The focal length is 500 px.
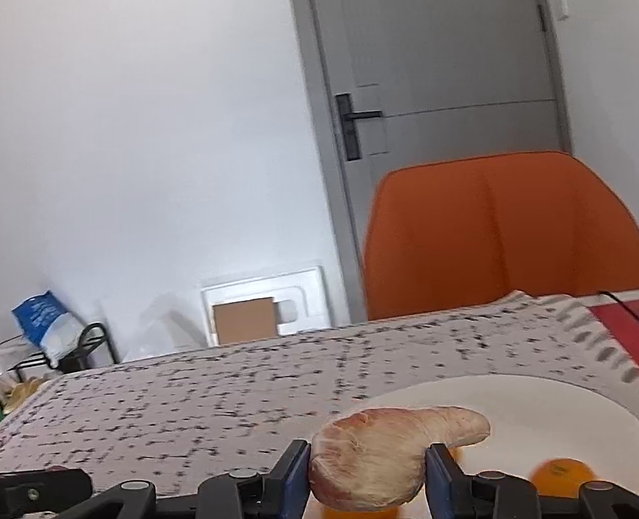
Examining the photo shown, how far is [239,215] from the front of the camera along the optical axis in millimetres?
1815

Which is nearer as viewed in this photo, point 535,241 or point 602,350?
point 602,350

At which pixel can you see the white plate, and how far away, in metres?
(611, 427), 0.229 metres

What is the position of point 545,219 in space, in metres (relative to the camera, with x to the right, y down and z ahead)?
(0.376, -0.077, 0.777)

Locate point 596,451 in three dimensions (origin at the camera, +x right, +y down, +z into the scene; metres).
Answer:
(0.151, 0.101, 0.226)

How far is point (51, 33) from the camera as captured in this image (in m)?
1.728

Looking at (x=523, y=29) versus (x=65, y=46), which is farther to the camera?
(x=65, y=46)

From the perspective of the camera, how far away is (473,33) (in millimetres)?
1569

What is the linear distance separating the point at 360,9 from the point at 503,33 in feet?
1.649

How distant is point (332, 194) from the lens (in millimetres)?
1743

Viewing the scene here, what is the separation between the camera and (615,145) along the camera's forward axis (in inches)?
49.31

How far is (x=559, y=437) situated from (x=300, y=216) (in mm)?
1568

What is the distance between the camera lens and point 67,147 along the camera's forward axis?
72.16 inches

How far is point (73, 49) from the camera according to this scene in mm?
1740

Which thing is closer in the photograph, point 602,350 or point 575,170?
point 602,350

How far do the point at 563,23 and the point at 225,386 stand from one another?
1606mm

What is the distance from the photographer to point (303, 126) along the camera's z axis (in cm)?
171.6

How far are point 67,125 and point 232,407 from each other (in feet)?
6.007

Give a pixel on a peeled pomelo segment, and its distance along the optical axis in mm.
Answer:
[384,460], 122 mm
